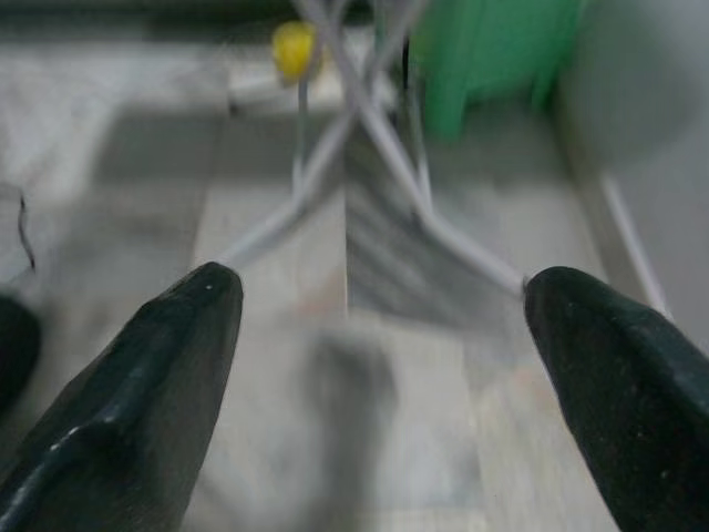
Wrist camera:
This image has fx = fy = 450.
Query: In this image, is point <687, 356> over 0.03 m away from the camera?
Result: Yes
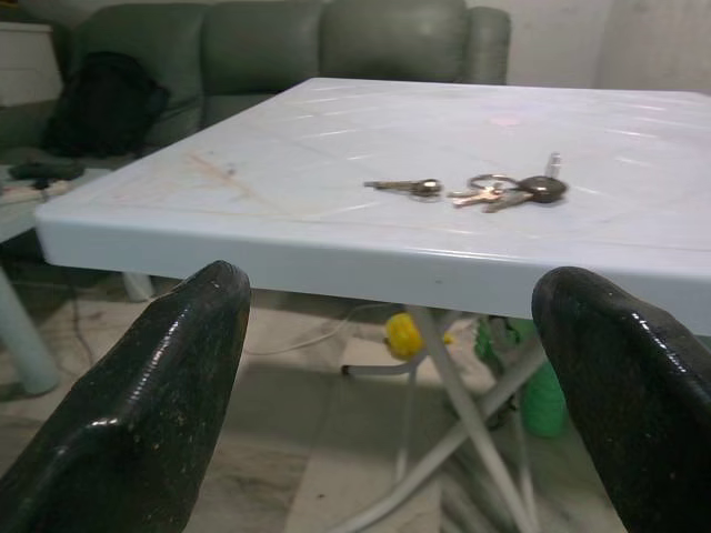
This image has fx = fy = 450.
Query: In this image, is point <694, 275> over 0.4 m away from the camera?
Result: No
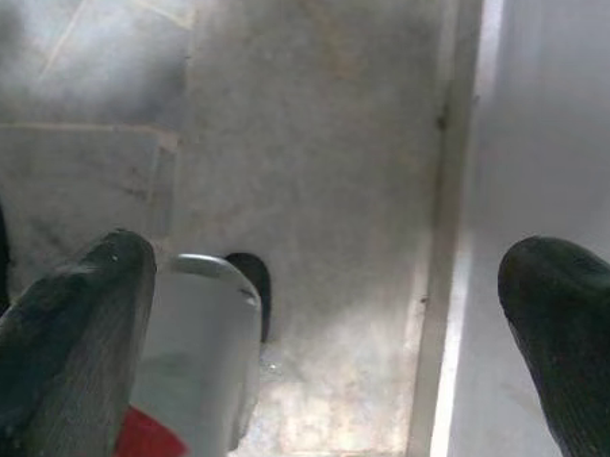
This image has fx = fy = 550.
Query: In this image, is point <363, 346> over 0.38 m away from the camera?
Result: Yes
